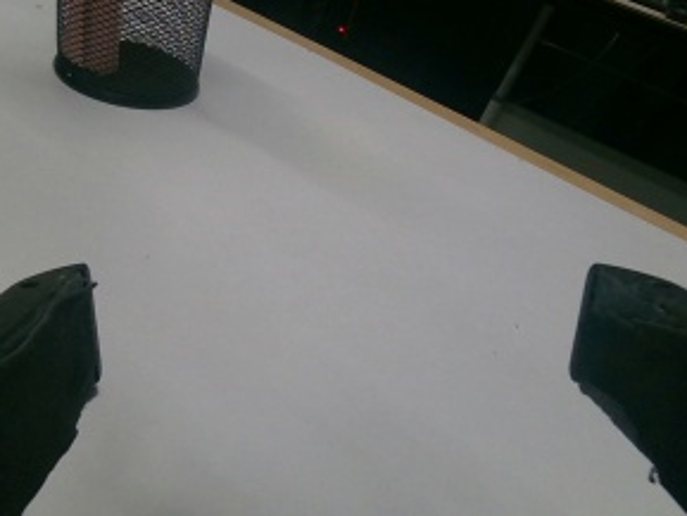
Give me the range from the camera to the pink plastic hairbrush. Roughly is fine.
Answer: No pink plastic hairbrush in view, so I can't say.
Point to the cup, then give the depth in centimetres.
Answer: (134, 27), 25cm
